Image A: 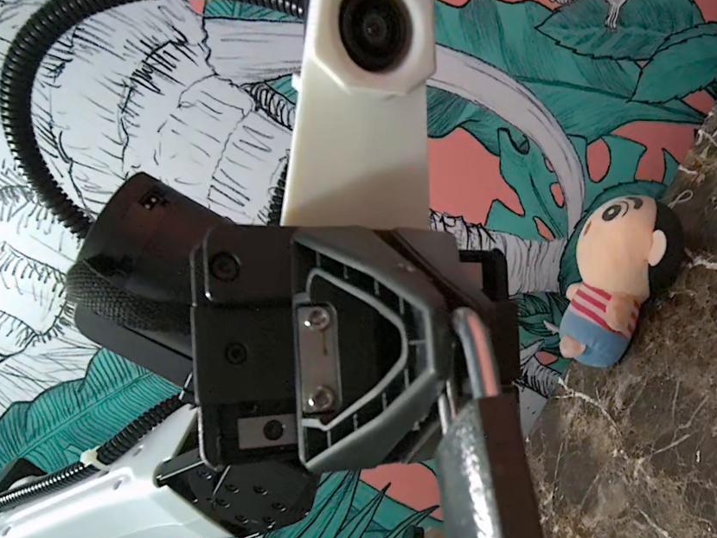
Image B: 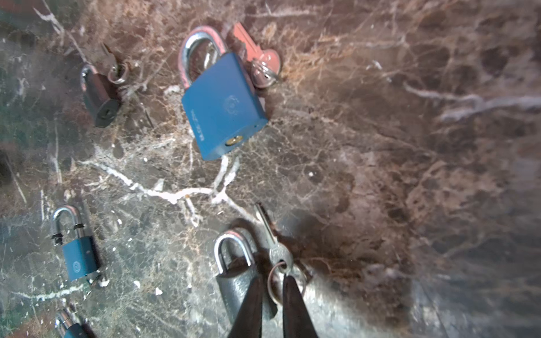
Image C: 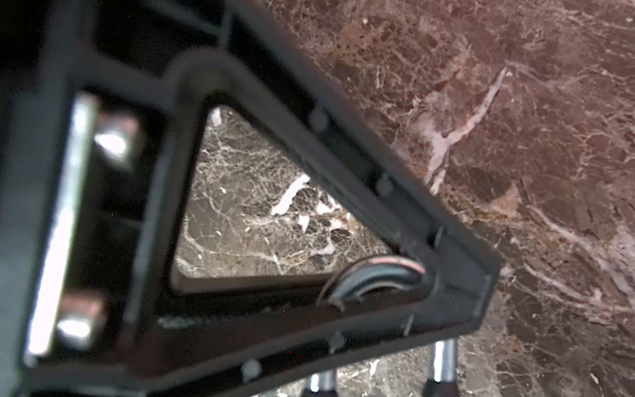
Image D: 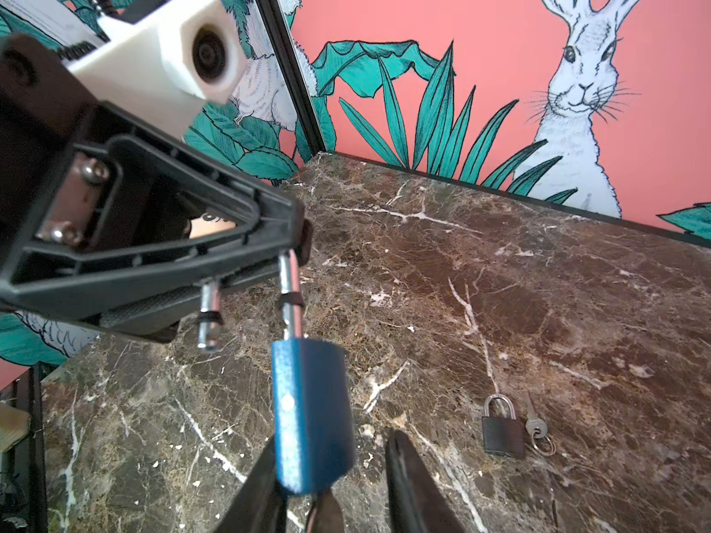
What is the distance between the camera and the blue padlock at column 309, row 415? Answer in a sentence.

I'd estimate 0.073m.

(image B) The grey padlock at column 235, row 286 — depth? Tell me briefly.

Looks like 0.110m.

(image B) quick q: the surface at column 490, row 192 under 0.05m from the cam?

no

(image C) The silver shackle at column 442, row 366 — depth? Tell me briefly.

Approximately 0.084m.

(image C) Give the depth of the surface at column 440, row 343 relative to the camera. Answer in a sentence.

It's about 0.085m away.

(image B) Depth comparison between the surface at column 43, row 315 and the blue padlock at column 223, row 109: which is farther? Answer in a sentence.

My answer is the surface at column 43, row 315.

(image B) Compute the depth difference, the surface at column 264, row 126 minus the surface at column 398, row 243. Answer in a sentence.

The surface at column 264, row 126 sits 0.025m further back.

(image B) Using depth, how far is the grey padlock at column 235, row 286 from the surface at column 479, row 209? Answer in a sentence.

I'd say 0.118m.

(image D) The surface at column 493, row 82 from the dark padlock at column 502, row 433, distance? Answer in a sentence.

I'd say 0.412m.

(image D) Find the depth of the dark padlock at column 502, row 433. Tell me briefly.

0.271m from the camera.

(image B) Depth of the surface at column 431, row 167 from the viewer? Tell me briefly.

About 0.082m.

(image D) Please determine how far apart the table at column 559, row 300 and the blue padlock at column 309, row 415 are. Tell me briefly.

About 0.366m apart.

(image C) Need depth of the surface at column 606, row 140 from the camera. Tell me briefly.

Approximately 0.194m.

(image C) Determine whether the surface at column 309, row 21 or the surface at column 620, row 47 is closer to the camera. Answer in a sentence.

The surface at column 620, row 47 is closer to the camera.

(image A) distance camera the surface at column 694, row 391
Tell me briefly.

Somewhere near 0.441m.

